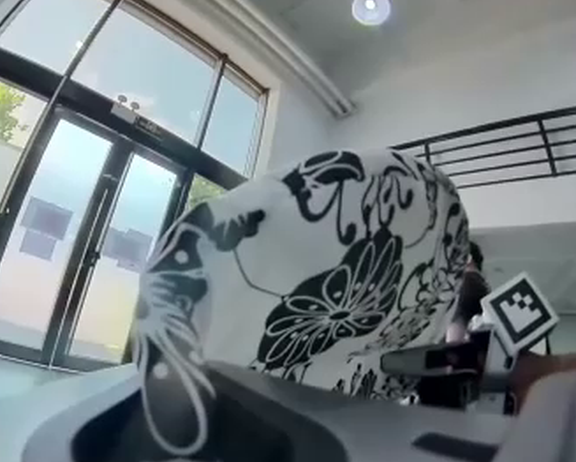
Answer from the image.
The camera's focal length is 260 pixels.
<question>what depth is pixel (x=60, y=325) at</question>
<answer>approx. 1590 mm</answer>
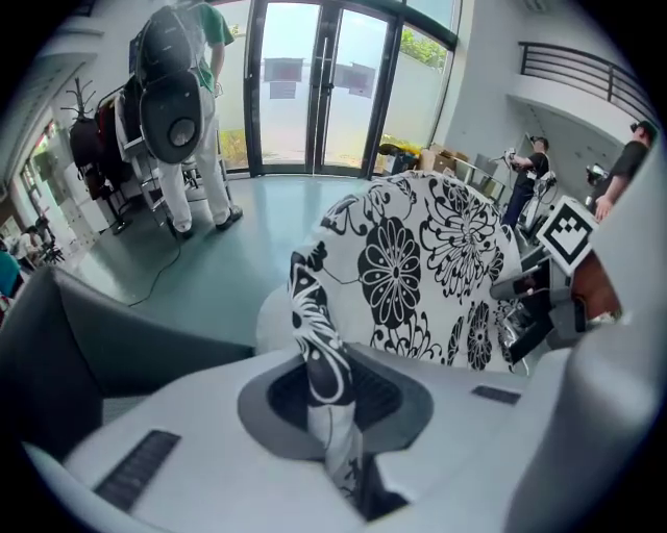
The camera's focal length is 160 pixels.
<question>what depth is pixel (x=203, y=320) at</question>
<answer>approx. 557 mm</answer>
